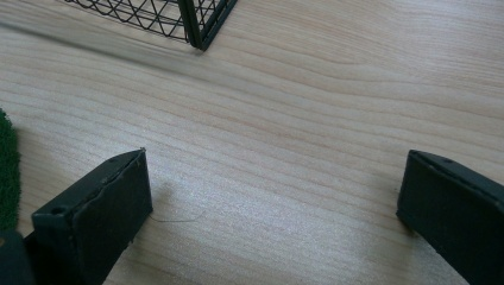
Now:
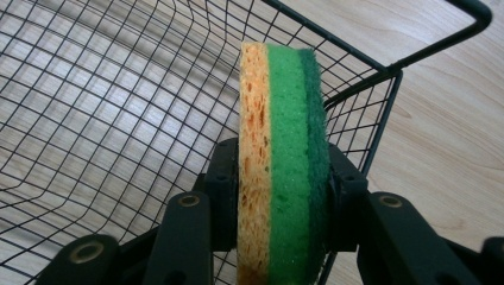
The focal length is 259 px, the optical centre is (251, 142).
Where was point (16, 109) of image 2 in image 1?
out of view
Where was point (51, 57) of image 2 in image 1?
out of view
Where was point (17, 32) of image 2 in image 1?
out of view
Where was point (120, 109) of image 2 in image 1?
out of view
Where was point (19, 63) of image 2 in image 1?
out of view
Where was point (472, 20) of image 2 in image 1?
out of view
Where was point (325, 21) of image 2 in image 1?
out of view
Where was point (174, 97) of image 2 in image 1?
out of view
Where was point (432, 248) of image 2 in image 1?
on the gripper
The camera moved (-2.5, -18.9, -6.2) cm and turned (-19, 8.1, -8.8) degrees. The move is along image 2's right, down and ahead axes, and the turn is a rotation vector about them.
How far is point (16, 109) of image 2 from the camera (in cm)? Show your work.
Same point in image 1: out of view, so can't triangulate
Depth: about 15.6 cm
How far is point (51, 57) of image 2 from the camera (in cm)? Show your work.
Same point in image 1: out of view, so can't triangulate
Depth: about 16.4 cm
